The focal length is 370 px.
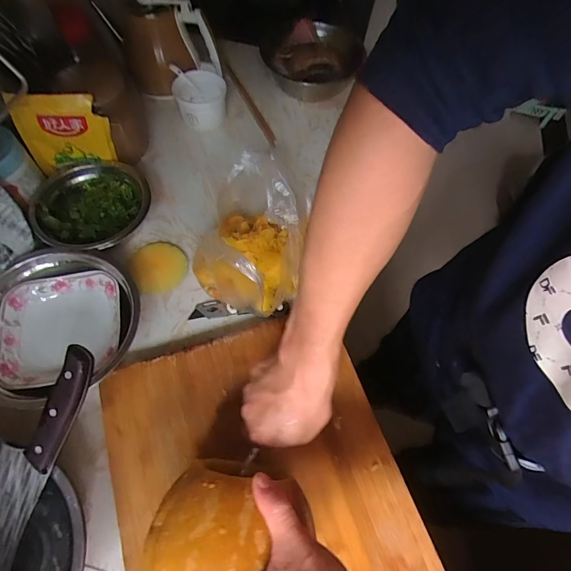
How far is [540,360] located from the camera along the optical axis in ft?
0.845

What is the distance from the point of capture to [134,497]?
1.342ft

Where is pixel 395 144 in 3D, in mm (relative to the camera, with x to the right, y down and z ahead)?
(68, -87, 229)

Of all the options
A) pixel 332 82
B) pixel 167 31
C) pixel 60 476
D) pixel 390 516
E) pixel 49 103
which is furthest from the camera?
pixel 332 82

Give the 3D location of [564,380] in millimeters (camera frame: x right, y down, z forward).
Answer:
(181, 61, 242)

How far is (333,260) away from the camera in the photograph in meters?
0.274

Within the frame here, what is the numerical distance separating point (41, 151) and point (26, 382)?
0.339 metres

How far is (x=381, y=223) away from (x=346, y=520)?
350mm

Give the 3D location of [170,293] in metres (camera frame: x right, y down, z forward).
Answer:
(-0.172, 0.011, 0.555)

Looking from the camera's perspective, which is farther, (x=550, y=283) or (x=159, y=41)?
(x=159, y=41)

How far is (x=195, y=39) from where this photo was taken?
686 millimetres

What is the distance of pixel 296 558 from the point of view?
266 mm

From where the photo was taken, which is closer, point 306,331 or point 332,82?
point 306,331

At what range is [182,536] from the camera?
283 millimetres

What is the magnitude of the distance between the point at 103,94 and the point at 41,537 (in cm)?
63.9

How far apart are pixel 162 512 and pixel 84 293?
33.3 cm

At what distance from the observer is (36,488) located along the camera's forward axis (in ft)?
1.219

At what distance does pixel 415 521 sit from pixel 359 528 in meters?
0.064

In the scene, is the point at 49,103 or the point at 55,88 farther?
the point at 55,88

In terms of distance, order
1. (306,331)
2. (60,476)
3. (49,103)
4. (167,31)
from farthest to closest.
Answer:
(167,31)
(49,103)
(60,476)
(306,331)

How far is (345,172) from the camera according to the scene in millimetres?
253

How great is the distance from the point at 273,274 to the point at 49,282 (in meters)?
0.308

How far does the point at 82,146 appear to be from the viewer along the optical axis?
0.560 metres
